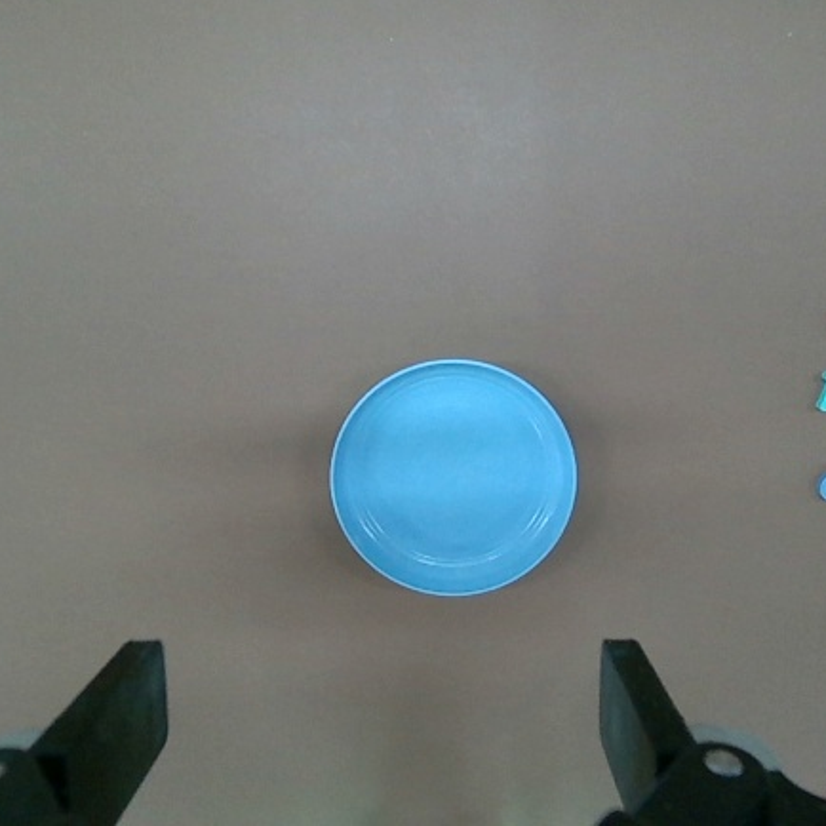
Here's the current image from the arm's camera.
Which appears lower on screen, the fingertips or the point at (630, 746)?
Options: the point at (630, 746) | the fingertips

the point at (630, 746)

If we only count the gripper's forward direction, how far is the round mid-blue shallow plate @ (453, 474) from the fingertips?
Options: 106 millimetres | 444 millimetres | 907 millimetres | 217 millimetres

444 millimetres

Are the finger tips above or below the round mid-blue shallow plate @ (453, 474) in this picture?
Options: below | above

below

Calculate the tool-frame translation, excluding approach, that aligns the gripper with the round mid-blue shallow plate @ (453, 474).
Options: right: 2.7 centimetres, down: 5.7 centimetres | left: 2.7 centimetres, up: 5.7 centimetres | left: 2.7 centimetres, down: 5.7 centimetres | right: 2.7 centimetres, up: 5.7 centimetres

right: 2.7 centimetres, down: 5.7 centimetres

